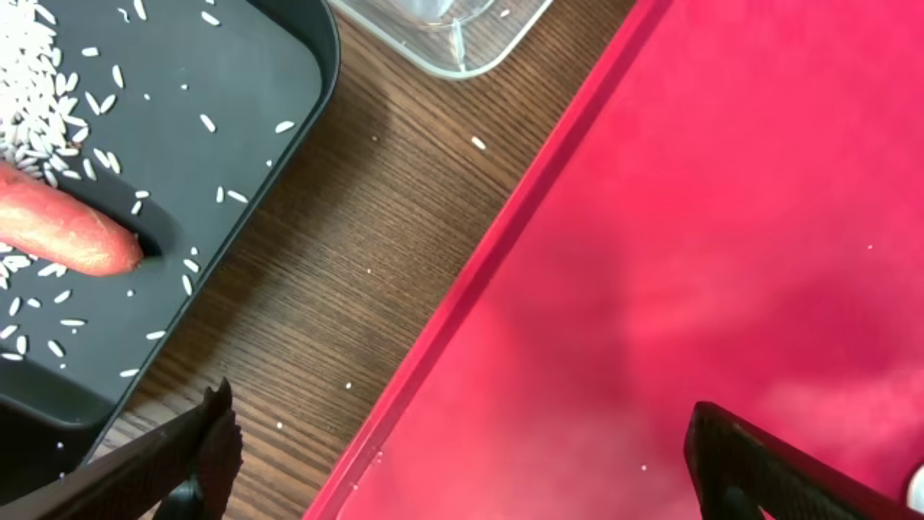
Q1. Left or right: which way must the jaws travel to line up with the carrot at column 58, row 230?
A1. The answer is left.

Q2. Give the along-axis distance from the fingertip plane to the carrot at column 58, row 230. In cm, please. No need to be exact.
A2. 6 centimeters in the pointing direction.

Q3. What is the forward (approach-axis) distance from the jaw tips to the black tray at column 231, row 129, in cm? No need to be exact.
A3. Looks like 10 centimeters.

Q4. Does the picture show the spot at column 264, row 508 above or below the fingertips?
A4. In the picture, the spot at column 264, row 508 is below the fingertips.

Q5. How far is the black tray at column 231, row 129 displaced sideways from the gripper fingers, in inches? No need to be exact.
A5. 3 inches to the left, roughly.

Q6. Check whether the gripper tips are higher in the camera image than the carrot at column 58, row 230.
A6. No.

